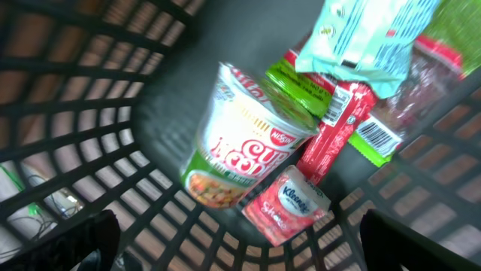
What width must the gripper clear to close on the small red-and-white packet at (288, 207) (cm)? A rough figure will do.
around 5 centimeters
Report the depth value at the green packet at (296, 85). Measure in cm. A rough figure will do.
around 22 centimeters
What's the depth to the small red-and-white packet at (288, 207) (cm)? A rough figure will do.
around 23 centimeters
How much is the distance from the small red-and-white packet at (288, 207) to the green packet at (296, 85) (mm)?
around 112 millimeters
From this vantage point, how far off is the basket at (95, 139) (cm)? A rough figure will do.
around 23 centimeters
